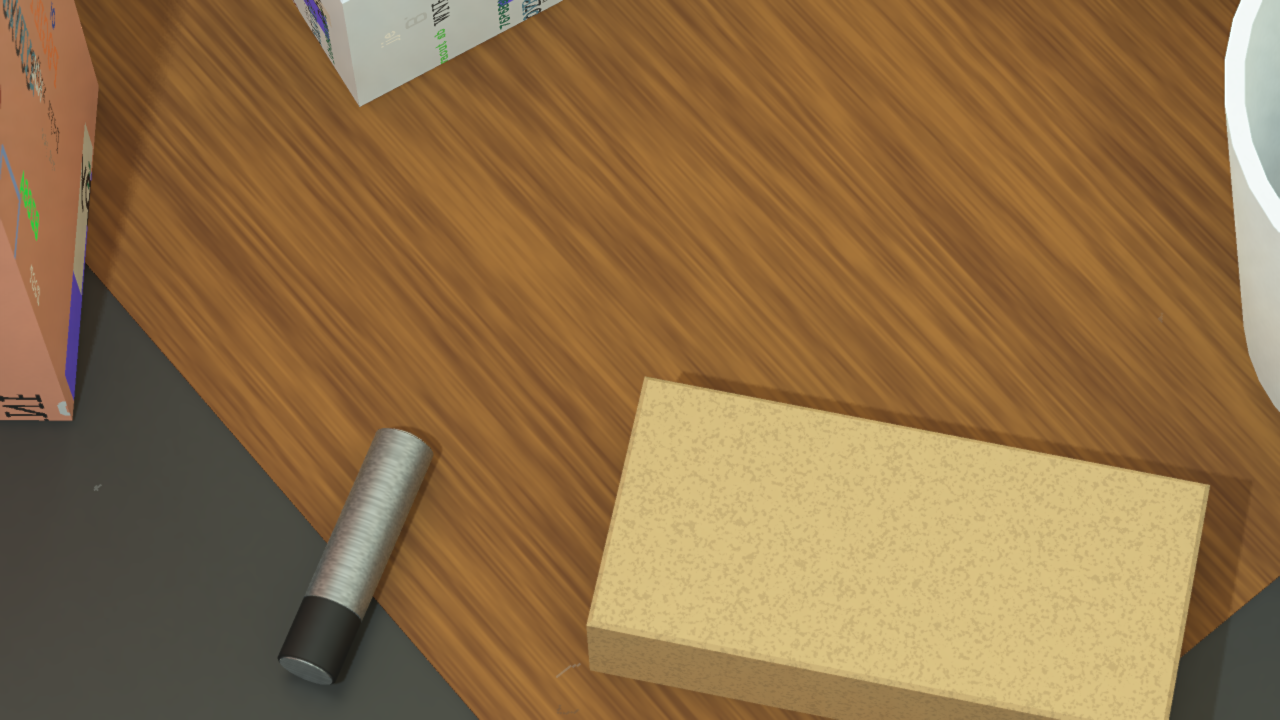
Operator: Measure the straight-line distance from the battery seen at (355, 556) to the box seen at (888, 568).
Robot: Around 8.9 cm
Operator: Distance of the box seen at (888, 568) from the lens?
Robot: Around 70.2 cm
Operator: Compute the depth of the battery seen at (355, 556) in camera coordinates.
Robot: Around 71.9 cm
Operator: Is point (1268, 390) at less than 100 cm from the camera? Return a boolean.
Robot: True
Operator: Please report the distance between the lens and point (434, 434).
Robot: Around 73.8 cm
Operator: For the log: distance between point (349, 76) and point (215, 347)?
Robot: Around 5.4 cm
